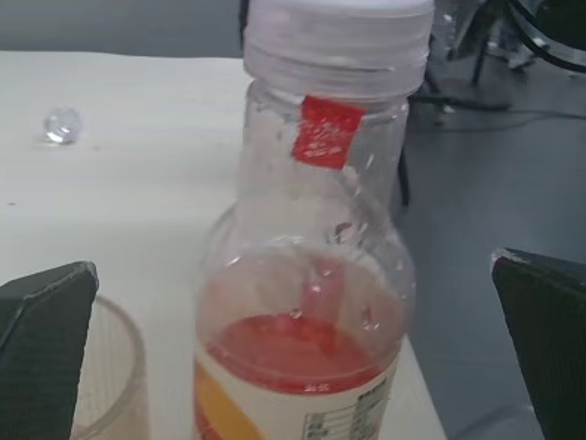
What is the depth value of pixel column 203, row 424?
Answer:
About 17cm.
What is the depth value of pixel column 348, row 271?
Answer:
About 15cm.
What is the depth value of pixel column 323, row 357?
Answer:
About 16cm.
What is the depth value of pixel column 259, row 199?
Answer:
About 15cm.
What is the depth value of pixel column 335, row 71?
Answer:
About 12cm.
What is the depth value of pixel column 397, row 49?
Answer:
About 12cm.
